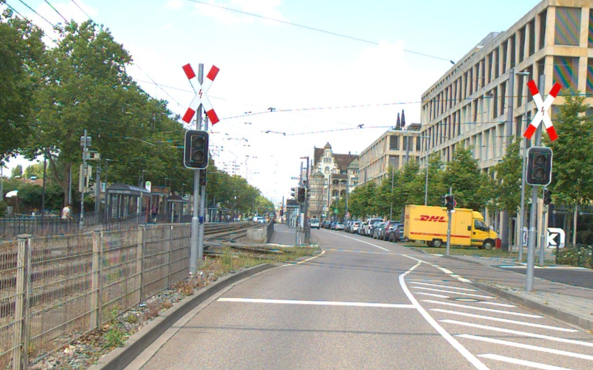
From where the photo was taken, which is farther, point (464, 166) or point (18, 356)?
point (464, 166)

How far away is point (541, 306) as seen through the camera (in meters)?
14.3

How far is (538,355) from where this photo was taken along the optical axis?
8.89 m

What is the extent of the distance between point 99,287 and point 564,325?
6868 millimetres

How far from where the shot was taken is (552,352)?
913cm

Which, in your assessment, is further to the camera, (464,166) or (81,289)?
(464,166)

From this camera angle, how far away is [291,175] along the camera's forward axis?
46102 millimetres

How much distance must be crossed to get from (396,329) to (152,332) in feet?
11.5

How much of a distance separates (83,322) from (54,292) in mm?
1245

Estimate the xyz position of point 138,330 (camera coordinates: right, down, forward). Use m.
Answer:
(-1.88, 1.66, 9.58)

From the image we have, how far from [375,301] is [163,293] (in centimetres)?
384

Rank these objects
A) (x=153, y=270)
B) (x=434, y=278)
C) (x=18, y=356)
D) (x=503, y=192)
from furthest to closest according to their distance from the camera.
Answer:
(x=503, y=192) > (x=434, y=278) > (x=153, y=270) > (x=18, y=356)

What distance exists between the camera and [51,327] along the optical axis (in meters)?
7.00

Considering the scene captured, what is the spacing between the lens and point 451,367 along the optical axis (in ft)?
26.5

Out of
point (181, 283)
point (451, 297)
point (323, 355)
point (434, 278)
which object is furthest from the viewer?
point (434, 278)

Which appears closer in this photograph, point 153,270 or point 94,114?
point 153,270

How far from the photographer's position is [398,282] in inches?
747

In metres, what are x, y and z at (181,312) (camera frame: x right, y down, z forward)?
(-1.65, 1.75, 11.53)

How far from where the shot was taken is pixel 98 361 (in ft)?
24.0

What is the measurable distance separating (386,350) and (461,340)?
1.47 metres

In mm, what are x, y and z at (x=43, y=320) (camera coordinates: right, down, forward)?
(-2132, 1093, 6816)

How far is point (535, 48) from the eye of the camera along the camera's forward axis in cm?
6579

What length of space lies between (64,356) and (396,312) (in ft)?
20.7
